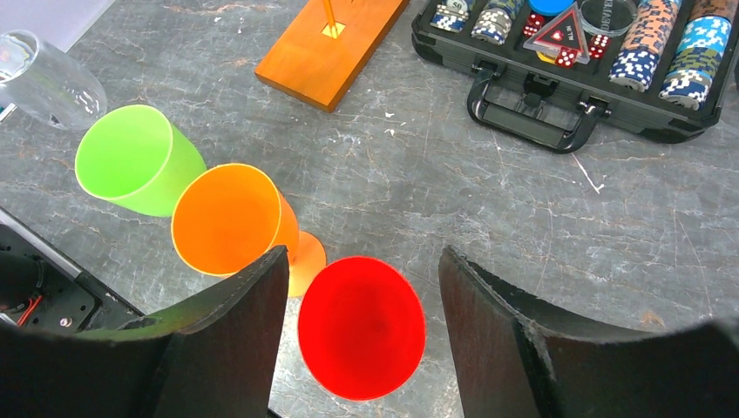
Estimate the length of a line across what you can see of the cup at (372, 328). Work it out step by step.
True span ≈ 8.0 cm
Endpoints: (298, 328), (424, 328)
Span in the image = 424 − 298 = 126 px
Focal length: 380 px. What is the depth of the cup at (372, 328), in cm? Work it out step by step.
Depth = focal length × true span / span in the image = 380 × 8.0 / 126 = 24.1 cm
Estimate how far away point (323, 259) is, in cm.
41.7
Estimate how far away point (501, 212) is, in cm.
41.4
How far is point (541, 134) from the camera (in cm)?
41.7
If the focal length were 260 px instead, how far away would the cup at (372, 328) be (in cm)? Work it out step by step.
Depth = focal length × true span / span in the image = 260 × 8.0 / 126 = 16.5 cm
